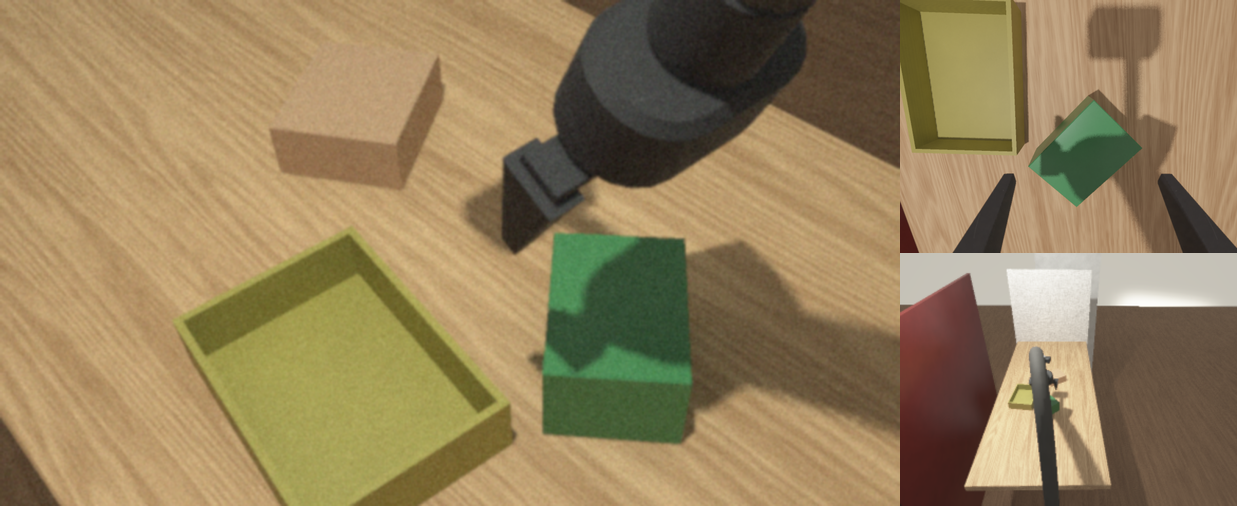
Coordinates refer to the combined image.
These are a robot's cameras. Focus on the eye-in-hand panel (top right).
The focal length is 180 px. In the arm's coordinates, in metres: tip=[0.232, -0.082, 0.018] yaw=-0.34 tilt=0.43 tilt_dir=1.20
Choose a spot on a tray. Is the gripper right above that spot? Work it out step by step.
Tray: pixel (962, 76)
Spot straight below the gripper: (1079, 142)
Gap right in the image ~ -0.136 m
Gap up in the image ~ 0.066 m
Image right, in the arm's axes = (cos(yaw), sin(yaw)) = (cos(-0.34), sin(-0.34)) = (0.943, -0.333)
Image up, in the arm's axes = (-sin(yaw), cos(yaw)) = (0.333, 0.943)
Move = gap right * image right + gap up * image up = -0.136 * (0.943, -0.333) + 0.066 * (0.333, 0.943) = (-0.106, 0.108) m
Goal = tip + move = (0.232, -0.082) + (-0.106, 0.108) = (0.126, 0.026) m
Length of the move = sqrt((-0.106)**2 + 0.108**2) = 0.151 m
Lined up (within 0.02 m)? 0.151 >= 0.02, so no
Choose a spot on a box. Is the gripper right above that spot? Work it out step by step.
Box: pixel (1083, 152)
Spot straight below the gripper: (1079, 142)
Gap right in the image ~ 0.003 m
Gap up in the image ~ -0.009 m
Image right, in the arm's axes = (cos(yaw), sin(yaw)) = (cos(-0.34), sin(-0.34)) = (0.943, -0.333)
Image up, in the arm's axes = (-sin(yaw), cos(yaw)) = (0.333, 0.943)
Move = gap right * image right + gap up * image up = 0.003 * (0.943, -0.333) + (-0.009) * (0.333, 0.943) = (0.000, -0.009) m
Goal = tip + move = (0.232, -0.082) + (0.000, -0.009) = (0.232, -0.091) m
Length of the move = sqrt(0.000**2 + (-0.009)**2) = 0.009 m
Lined up (within 0.02 m)? 0.009 < 0.02, so yes
